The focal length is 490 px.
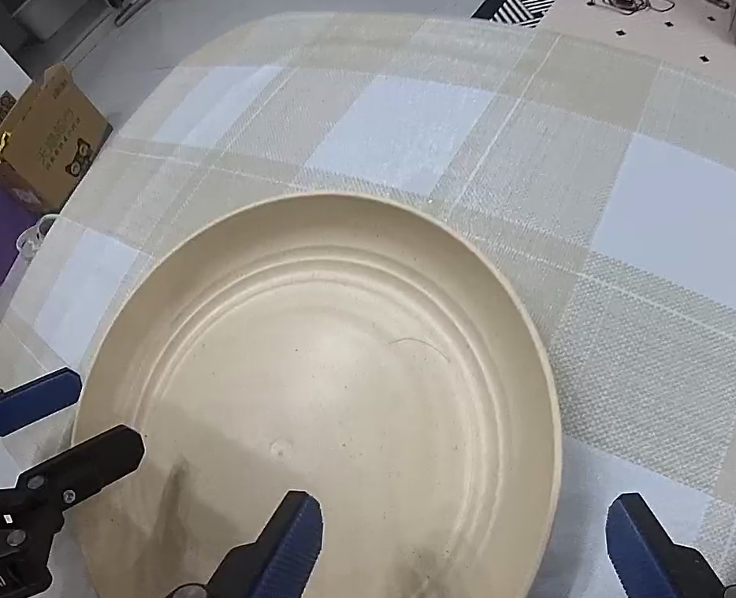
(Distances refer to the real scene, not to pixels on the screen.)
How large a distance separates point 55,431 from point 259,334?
0.148 m

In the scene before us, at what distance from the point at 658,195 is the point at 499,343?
0.354ft

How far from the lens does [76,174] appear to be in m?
1.369

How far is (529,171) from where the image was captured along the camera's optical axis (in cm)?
21.3

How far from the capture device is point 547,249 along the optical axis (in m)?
0.192

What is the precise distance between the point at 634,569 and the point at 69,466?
17.9cm

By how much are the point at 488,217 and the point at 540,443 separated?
0.105m

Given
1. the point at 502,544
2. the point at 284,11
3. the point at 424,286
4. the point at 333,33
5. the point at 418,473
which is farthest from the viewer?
the point at 284,11

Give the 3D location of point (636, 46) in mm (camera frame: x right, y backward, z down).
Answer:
(586, -904, -635)

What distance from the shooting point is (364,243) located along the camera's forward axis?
0.209m

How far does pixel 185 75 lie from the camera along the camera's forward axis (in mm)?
354

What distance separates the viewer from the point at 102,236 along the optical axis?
0.286 m

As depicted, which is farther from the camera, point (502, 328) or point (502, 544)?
point (502, 328)

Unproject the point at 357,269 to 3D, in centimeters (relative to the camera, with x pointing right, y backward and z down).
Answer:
(-0.5, -21.2, -1.3)

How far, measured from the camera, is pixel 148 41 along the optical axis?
1.854 metres

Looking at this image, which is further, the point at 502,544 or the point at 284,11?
the point at 284,11

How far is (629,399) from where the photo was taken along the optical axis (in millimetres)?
155

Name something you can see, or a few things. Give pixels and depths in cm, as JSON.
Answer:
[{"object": "cream plate", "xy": [322, 450], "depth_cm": 17.9}, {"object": "checked tablecloth", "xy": [677, 213], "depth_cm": 18.3}]
